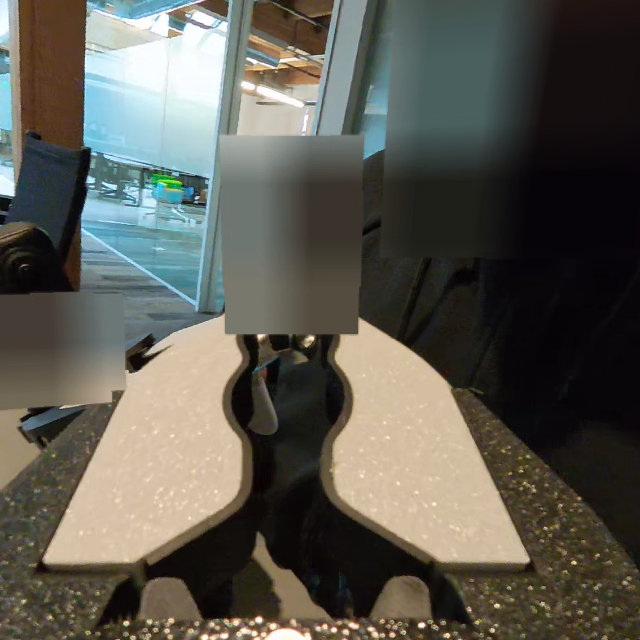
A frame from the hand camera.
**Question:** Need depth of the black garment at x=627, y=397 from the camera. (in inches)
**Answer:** 8.5 in

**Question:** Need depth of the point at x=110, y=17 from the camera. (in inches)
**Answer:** 173.8 in

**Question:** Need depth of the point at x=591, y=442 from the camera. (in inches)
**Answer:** 8.5 in

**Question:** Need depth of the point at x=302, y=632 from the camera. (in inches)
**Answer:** 1.9 in

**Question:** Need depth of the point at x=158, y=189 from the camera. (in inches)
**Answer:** 159.7 in

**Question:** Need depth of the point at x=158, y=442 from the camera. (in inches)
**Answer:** 3.1 in

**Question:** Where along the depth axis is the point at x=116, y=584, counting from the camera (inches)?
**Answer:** 2.2 in

